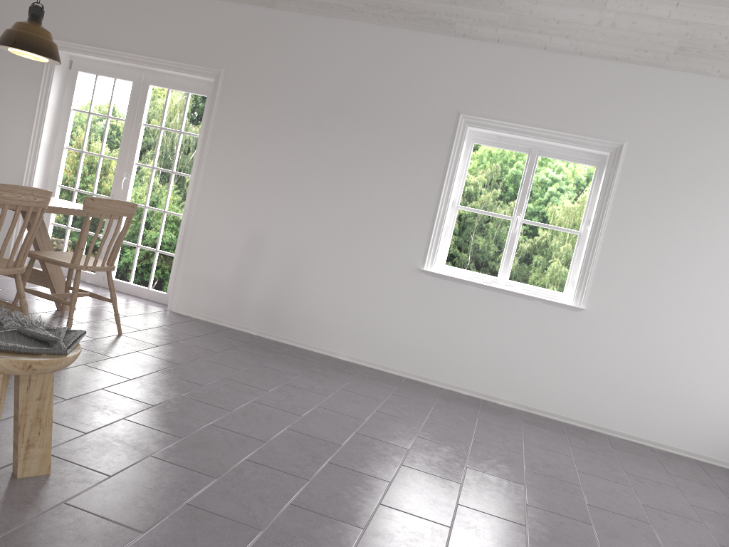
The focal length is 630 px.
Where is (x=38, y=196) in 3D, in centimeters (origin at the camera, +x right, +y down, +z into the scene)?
(-170, -40, 330)

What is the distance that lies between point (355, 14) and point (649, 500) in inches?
155

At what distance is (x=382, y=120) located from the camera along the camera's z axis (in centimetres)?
496

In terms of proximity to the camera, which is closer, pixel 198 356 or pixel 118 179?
pixel 198 356

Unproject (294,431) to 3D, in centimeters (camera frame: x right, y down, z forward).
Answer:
(-35, 80, 319)

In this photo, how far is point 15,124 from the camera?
227 inches

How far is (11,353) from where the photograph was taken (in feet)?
6.46

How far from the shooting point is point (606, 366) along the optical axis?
4.61 m

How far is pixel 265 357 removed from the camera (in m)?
4.58

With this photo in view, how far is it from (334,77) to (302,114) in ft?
1.26

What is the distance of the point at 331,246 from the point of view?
5078mm

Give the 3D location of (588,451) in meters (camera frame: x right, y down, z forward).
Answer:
(1.44, 1.14, 4.05)

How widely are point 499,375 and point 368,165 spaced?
1.92 meters

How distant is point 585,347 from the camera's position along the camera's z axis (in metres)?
4.64

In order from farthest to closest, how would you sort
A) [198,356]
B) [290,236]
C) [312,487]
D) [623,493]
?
[290,236] > [198,356] > [623,493] > [312,487]

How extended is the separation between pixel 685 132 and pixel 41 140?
17.6ft

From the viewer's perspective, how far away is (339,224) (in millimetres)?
5059

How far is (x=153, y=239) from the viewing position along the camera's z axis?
5.69 meters

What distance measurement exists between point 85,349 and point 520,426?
283cm

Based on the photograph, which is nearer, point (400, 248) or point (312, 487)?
point (312, 487)

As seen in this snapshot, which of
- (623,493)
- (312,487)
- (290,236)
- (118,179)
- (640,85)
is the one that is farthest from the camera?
(118,179)

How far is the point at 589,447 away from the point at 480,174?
7.14 feet

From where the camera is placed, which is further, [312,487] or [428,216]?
[428,216]
